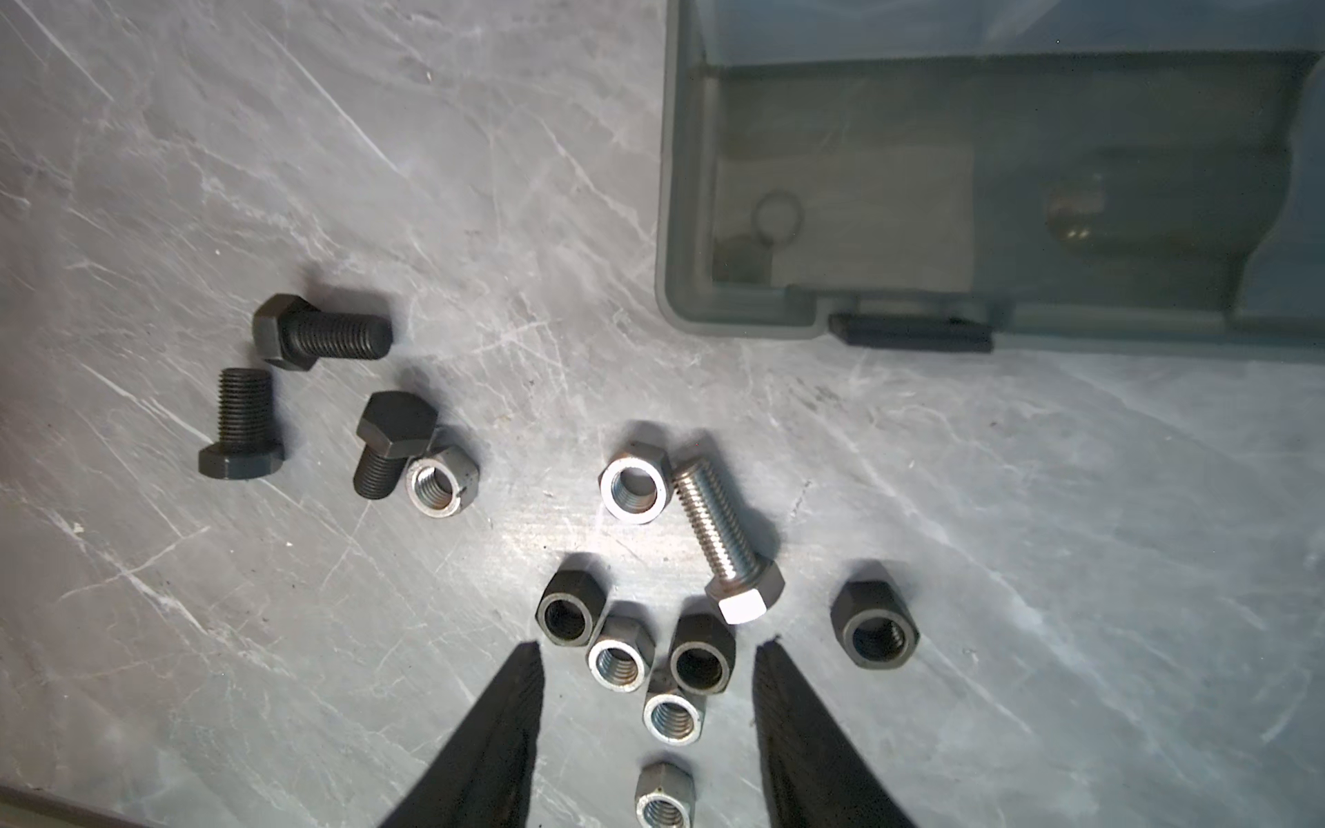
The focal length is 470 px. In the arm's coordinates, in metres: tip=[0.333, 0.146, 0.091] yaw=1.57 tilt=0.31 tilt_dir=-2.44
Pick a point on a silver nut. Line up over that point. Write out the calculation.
Silver nut: pixel (632, 481)
Going straight down, the gripper lands at: (692, 519)
Error right in the image: about -0.025 m
Error up in the image: about 0.006 m
Image right, in the arm's axes = (cos(yaw), sin(yaw)) = (cos(1.57), sin(1.57)) = (0.001, 1.000)
Image up, in the arm's axes = (-sin(yaw), cos(yaw)) = (-1.000, 0.001)
Move = error right * image right + error up * image up = -0.025 * (0.001, 1.000) + 0.006 * (-1.000, 0.001) = (-0.006, -0.025) m
Goal = tip + move = (0.333, 0.146) + (-0.006, -0.025) = (0.327, 0.121) m
Length of the move = sqrt((-0.006)^2 + (-0.025)^2) = 0.026 m
Lined up before the move (within 0.02 m)? 0.026 >= 0.02, so no
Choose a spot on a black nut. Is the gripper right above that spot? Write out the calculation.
Black nut: pixel (876, 631)
Going straight down, the gripper lands at: (692, 519)
Error right in the image: about 0.064 m
Error up in the image: about -0.037 m
Image right, in the arm's axes = (cos(yaw), sin(yaw)) = (cos(1.57), sin(1.57)) = (0.001, 1.000)
Image up, in the arm's axes = (-sin(yaw), cos(yaw)) = (-1.000, 0.001)
Move = error right * image right + error up * image up = 0.064 * (0.001, 1.000) + (-0.037) * (-1.000, 0.001) = (0.037, 0.064) m
Goal = tip + move = (0.333, 0.146) + (0.037, 0.064) = (0.370, 0.210) m
Length of the move = sqrt(0.037^2 + 0.064^2) = 0.074 m
Lined up (within 0.02 m)? 0.074 >= 0.02, so no
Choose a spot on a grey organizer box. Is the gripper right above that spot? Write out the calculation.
Grey organizer box: pixel (945, 174)
Going straight down, the gripper lands at: (692, 519)
Error right in the image: about 0.068 m
Error up in the image: about 0.101 m
Image right, in the arm's axes = (cos(yaw), sin(yaw)) = (cos(1.57), sin(1.57)) = (0.001, 1.000)
Image up, in the arm's axes = (-sin(yaw), cos(yaw)) = (-1.000, 0.001)
Move = error right * image right + error up * image up = 0.068 * (0.001, 1.000) + 0.101 * (-1.000, 0.001) = (-0.101, 0.068) m
Goal = tip + move = (0.333, 0.146) + (-0.101, 0.068) = (0.232, 0.214) m
Length of the move = sqrt((-0.101)^2 + 0.068^2) = 0.122 m
Lined up (within 0.02 m)? 0.122 >= 0.02, so no
